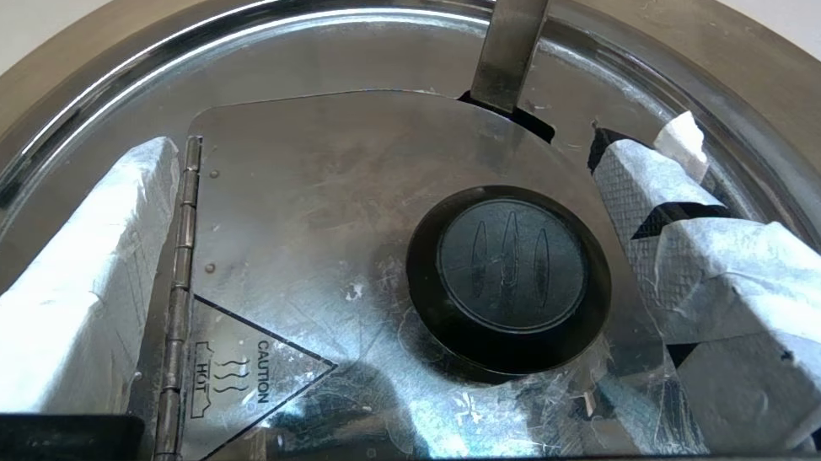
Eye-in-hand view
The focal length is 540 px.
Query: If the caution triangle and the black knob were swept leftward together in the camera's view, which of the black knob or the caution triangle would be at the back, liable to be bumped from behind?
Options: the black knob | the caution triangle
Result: the black knob
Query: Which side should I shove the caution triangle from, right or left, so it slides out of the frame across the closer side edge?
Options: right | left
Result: right
